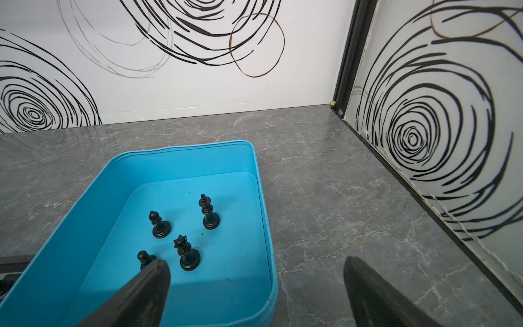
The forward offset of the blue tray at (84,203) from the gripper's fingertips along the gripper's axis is 90 mm.
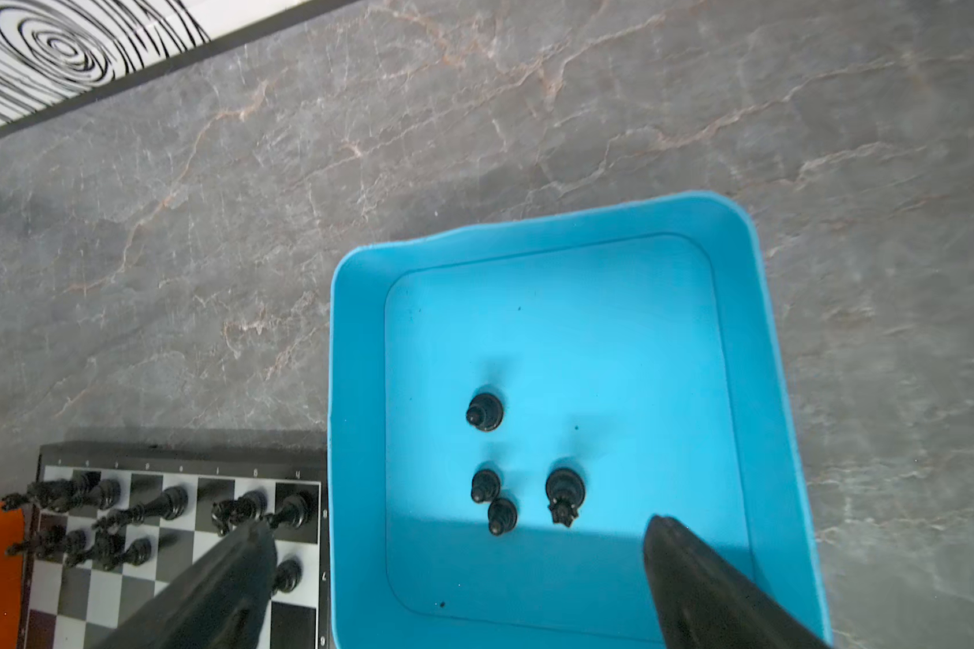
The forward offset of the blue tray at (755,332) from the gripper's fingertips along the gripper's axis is 67 mm.
